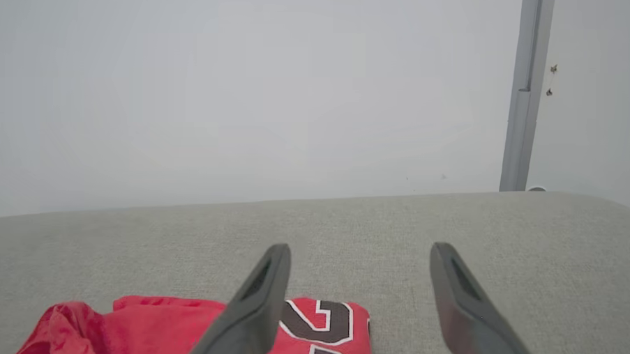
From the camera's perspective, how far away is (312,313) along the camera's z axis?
0.23 m

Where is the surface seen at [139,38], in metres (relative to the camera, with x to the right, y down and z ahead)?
(-0.292, -0.231, 0.606)

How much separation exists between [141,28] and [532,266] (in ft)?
2.16

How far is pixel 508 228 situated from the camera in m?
0.34

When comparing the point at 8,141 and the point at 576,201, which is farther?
the point at 8,141

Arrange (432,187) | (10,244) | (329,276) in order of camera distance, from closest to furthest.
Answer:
(329,276)
(10,244)
(432,187)

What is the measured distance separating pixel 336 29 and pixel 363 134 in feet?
0.59

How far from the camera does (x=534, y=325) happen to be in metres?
0.23

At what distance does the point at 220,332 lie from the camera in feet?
0.24

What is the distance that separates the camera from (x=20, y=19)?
616 mm

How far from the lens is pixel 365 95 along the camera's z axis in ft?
1.94

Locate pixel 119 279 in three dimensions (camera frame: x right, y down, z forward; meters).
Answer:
(-0.192, 0.101, 0.351)

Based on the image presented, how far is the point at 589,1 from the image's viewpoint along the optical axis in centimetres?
48.7

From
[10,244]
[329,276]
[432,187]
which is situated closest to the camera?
[329,276]

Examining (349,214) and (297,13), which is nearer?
(349,214)

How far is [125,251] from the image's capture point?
0.40 metres

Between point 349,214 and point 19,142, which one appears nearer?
point 349,214

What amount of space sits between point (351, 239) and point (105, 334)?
0.22 m

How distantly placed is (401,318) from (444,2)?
18.83 inches

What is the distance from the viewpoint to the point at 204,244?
15.28 inches

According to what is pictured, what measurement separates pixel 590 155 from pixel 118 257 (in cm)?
76.4

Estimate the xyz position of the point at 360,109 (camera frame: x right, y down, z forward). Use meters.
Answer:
(0.080, -0.119, 0.603)

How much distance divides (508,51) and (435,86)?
0.413 feet
